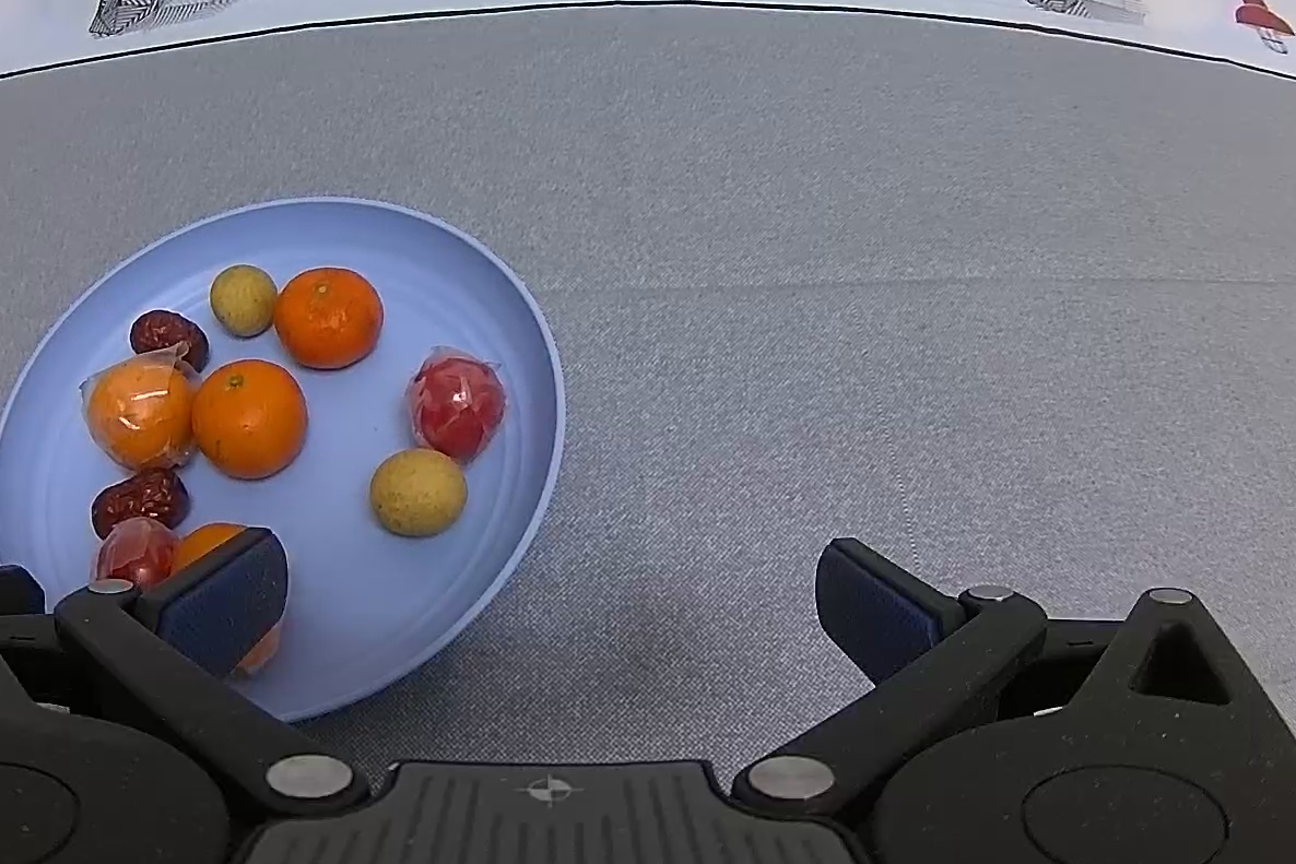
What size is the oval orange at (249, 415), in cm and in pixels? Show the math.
True size ≈ 3.8 cm
Edge pixels: (249, 359), (249, 478)
Size in the image = 478 - 359 = 119 px
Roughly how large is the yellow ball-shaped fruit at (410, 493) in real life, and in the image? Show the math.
True size ≈ 2.9 cm
Edge pixels: (369, 493), (466, 493)
Size in the image = 466 - 369 = 97 px
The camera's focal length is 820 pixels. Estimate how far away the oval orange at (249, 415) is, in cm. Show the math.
Distance from the camera = focal length * true size / size in the image = 820 * 3.8 / 119 = 26.2 cm
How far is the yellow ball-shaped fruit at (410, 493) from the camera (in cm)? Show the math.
Distance from the camera = focal length * true size / size in the image = 820 * 2.9 / 97 = 24.5 cm
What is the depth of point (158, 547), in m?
0.22
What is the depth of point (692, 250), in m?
0.32
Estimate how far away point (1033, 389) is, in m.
0.27
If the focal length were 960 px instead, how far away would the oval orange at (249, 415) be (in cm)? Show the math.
Distance from the camera = focal length * true size / size in the image = 960 * 3.8 / 119 = 30.7 cm
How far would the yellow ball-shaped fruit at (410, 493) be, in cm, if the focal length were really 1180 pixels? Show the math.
Distance from the camera = focal length * true size / size in the image = 1180 * 2.9 / 97 = 35.3 cm
